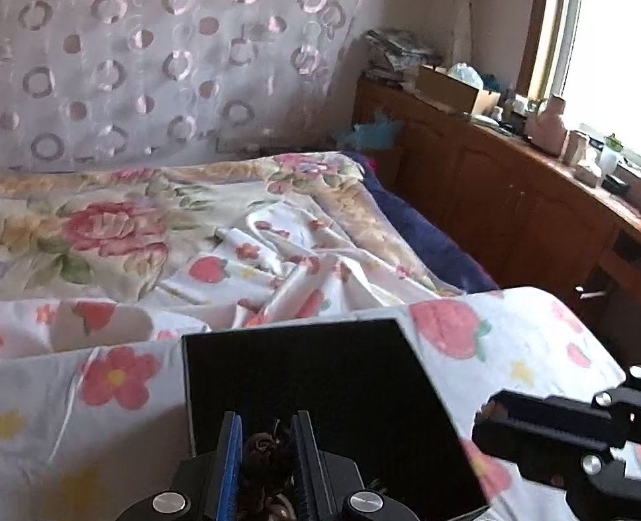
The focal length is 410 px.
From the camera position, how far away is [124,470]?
0.605 feet

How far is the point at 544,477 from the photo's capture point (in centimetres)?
11.1

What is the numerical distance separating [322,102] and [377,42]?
0.46 meters

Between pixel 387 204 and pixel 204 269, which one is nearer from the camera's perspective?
pixel 204 269

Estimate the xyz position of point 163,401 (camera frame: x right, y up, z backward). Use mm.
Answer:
(-97, -87, -229)

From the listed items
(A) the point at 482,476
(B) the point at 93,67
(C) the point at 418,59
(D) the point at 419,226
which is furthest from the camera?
(C) the point at 418,59

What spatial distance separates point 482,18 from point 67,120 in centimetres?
208.4

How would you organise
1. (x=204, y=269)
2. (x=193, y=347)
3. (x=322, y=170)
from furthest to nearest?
1. (x=322, y=170)
2. (x=204, y=269)
3. (x=193, y=347)

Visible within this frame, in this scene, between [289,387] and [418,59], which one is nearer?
[289,387]

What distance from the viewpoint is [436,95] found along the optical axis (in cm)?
170.3

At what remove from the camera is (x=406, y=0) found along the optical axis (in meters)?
1.92

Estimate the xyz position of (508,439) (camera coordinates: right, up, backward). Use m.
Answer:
(0.070, -0.061, -0.126)

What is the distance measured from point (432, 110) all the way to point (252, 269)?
1.30 meters

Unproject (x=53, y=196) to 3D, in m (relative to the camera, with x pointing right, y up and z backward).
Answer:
(-0.731, 0.207, -0.953)

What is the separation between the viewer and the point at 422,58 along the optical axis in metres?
1.90

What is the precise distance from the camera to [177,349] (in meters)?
0.27

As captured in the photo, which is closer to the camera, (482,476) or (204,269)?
(482,476)

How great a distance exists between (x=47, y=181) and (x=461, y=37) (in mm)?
1938

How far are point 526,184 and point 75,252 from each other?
4.682ft

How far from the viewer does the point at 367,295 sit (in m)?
0.66

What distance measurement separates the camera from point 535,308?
398mm

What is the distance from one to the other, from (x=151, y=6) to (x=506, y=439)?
1940 mm

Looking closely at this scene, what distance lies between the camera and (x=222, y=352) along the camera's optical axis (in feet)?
0.69
